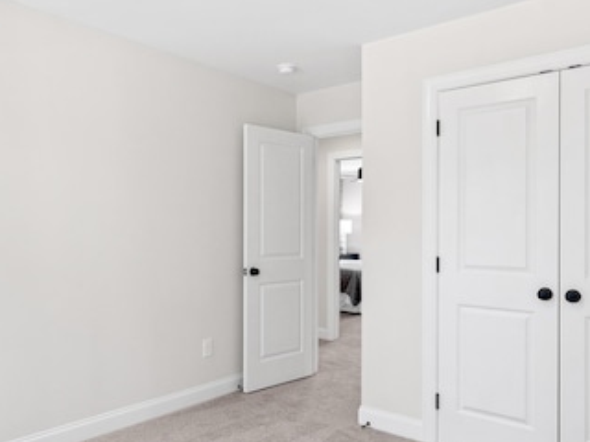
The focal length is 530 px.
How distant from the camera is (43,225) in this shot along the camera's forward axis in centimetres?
284

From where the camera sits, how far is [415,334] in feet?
10.5

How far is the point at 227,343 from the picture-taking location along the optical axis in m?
3.98

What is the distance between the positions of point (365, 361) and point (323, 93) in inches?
90.1

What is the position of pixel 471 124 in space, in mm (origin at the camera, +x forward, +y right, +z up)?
(3000, 971, 542)

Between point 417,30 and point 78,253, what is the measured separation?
2413mm

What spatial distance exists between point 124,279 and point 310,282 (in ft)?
5.62

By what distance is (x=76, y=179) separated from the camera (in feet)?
9.87

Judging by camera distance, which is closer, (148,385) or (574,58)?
(574,58)

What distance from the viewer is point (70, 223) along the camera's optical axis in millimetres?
2981

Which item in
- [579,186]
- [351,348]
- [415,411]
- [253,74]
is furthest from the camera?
[351,348]

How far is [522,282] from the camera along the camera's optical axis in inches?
112

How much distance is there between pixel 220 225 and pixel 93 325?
3.95 ft

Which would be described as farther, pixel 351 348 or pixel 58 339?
pixel 351 348

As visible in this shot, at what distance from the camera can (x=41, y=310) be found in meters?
2.83

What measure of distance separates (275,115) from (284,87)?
244 millimetres

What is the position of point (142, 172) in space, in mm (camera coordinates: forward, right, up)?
(3378, -1004, 321)

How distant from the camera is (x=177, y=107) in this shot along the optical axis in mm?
3607

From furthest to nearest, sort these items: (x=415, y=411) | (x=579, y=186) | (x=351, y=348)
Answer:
(x=351, y=348), (x=415, y=411), (x=579, y=186)

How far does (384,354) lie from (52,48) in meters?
2.68

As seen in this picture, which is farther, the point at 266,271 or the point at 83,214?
the point at 266,271

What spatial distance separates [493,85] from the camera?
293cm

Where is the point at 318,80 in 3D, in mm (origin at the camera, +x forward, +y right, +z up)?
(4227, 172, 1134)
